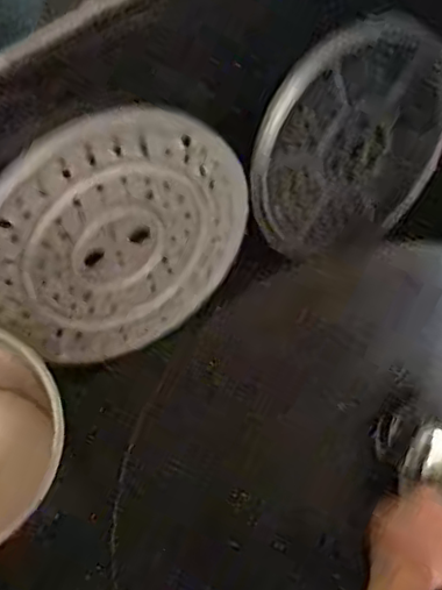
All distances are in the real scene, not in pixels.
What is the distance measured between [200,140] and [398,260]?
28.5 centimetres

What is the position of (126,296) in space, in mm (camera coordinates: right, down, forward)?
(-79, 1, 607)

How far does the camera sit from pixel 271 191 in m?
0.606

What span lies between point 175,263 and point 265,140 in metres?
0.124

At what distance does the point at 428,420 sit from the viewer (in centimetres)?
69.9

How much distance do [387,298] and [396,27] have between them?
0.266 m

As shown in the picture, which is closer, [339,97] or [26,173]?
[26,173]

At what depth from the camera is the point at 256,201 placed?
60.4 cm

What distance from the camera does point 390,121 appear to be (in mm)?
636

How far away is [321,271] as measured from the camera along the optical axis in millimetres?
685

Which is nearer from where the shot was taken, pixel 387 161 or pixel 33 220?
pixel 33 220

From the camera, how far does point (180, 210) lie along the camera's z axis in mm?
576

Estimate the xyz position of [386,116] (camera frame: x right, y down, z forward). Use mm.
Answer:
(142, -152, 631)

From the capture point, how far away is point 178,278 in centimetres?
62.2

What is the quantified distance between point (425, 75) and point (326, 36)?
116 mm

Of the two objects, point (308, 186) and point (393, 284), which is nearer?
point (308, 186)

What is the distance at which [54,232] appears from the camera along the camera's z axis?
52.2 cm

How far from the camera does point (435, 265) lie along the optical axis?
2.360 feet

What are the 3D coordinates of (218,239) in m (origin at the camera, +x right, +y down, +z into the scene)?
(-0.002, -0.046, 0.612)

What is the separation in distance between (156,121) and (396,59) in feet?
0.707

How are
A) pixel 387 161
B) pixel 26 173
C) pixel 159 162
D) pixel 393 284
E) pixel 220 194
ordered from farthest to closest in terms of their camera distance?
1. pixel 393 284
2. pixel 387 161
3. pixel 220 194
4. pixel 159 162
5. pixel 26 173

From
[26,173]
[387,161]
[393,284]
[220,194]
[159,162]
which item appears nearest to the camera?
[26,173]

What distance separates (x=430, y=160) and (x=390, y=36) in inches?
5.96
